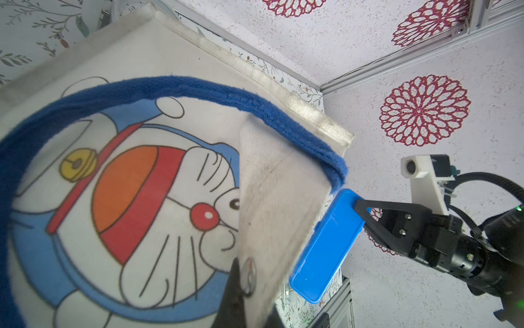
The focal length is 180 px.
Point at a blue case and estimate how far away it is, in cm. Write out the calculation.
Location: (339, 228)
Edges: (299, 294), (358, 195)
Apparent size = sqrt((358 - 299)**2 + (294 - 195)**2) = 115 px
True size ~ 15.7 cm
Depth = focal length * true size / apparent size = 180 * 15.7 / 115 = 24.6 cm
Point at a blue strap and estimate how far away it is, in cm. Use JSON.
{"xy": [206, 89], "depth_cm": 11.6}
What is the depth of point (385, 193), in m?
0.654
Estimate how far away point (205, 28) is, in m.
0.394
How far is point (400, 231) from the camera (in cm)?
24.2
